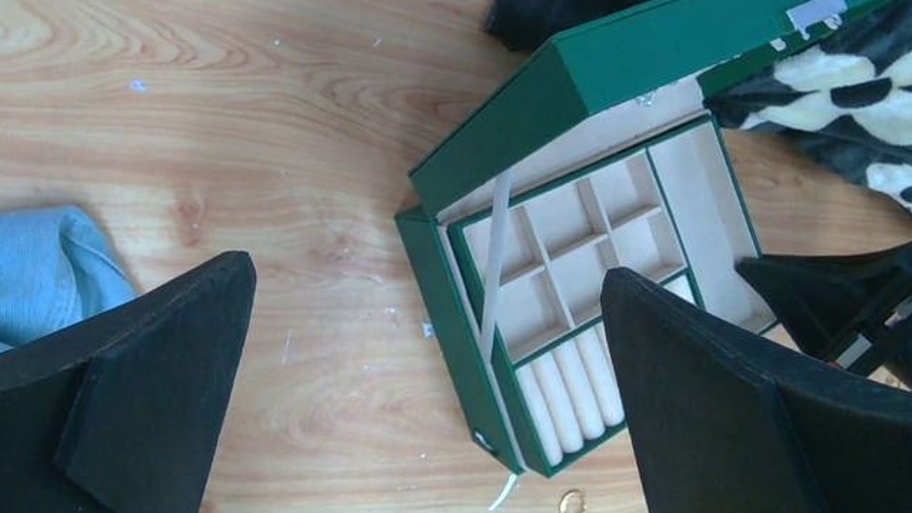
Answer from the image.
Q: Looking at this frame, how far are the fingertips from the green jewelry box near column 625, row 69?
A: It measures 105 millimeters.
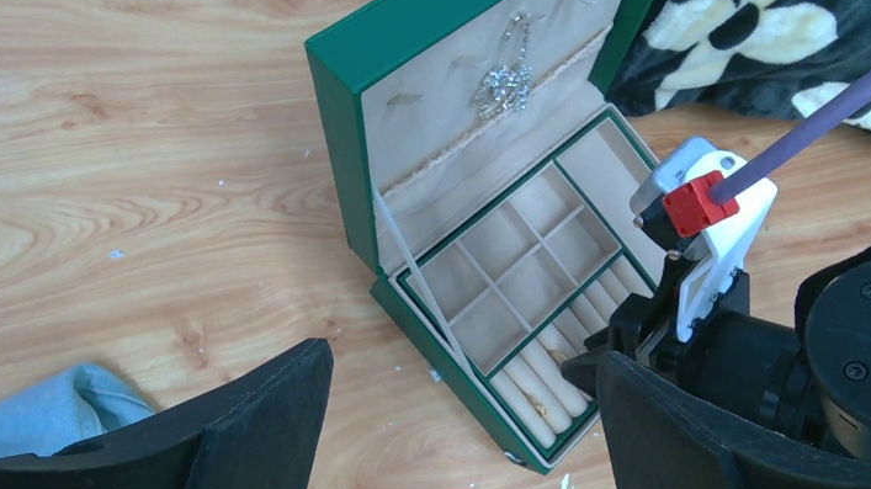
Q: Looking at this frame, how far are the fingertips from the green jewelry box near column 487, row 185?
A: It measures 240 millimeters.
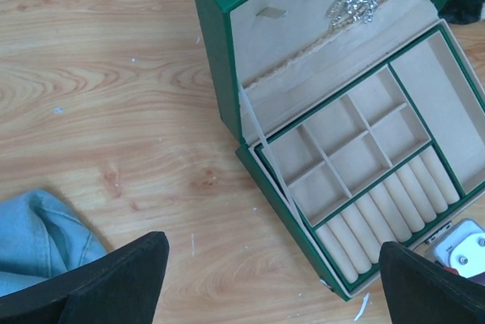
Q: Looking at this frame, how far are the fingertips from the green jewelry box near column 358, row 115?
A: It measures 224 millimeters.
